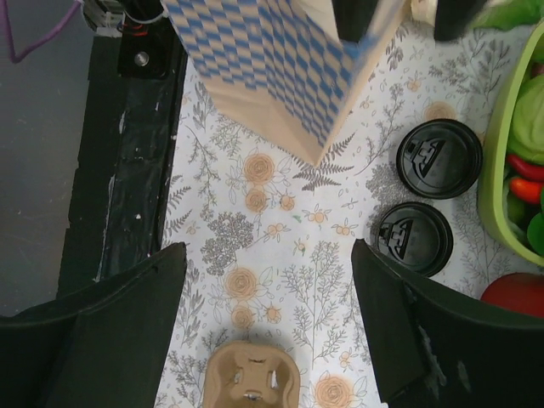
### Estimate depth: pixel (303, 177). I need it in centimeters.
Around 42 cm

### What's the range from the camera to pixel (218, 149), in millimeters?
Around 435 mm

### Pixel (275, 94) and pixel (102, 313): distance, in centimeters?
Around 28 cm

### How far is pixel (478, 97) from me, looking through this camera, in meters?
Around 0.42 m

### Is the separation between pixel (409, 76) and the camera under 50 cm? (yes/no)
Yes

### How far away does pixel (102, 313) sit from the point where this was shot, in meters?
Around 0.08 m

